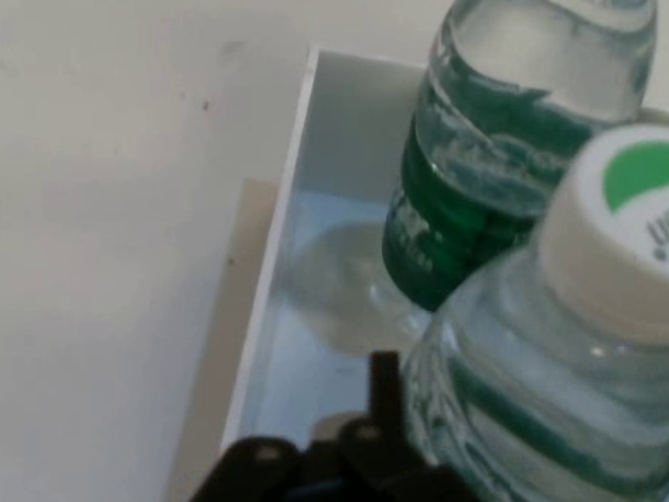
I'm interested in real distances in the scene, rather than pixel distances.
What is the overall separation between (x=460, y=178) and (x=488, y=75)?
35mm

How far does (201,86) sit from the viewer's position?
0.392 m

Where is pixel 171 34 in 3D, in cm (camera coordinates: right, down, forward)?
(-7.7, -10.3, 40.9)

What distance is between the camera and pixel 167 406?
12.00 inches

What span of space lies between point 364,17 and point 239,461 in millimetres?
337

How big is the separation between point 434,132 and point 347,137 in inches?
3.62

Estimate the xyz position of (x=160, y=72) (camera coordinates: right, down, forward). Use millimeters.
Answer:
(-79, -82, 394)

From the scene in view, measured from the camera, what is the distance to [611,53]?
210mm

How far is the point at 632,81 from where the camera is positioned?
8.62 inches

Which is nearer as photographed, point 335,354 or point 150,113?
point 335,354

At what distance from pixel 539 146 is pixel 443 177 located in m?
0.032

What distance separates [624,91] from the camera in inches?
8.65

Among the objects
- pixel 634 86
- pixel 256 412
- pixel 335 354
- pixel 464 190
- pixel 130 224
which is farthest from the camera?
pixel 130 224

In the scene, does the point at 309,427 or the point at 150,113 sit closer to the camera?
the point at 309,427

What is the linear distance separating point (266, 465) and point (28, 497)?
0.186m

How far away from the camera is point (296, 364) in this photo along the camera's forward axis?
31.6 cm

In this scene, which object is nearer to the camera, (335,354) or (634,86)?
(634,86)

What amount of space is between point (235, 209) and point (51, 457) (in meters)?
0.120

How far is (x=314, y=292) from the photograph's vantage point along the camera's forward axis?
1.096 ft

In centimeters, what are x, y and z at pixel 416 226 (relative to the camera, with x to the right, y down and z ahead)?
(2.6, -0.8, 27.0)

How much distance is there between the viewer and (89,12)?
0.412 m

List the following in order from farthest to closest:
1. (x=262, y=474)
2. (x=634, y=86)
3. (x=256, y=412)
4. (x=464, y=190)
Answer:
(x=256, y=412) → (x=464, y=190) → (x=634, y=86) → (x=262, y=474)

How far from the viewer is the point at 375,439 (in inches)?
5.24
